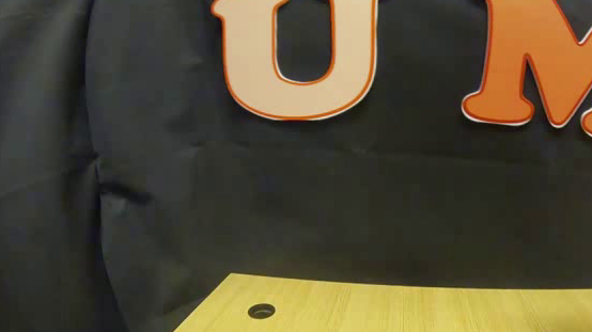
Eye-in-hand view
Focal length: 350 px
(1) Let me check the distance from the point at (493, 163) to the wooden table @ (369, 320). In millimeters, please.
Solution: 381 millimeters
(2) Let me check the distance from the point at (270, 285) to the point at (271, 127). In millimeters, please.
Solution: 358 millimeters
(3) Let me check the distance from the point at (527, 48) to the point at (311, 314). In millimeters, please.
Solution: 645 millimeters
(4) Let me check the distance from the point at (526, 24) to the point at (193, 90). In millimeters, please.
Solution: 556 millimeters
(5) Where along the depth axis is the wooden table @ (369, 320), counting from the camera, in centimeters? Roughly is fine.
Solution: 53 centimeters
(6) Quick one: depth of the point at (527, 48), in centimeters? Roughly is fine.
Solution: 42 centimeters
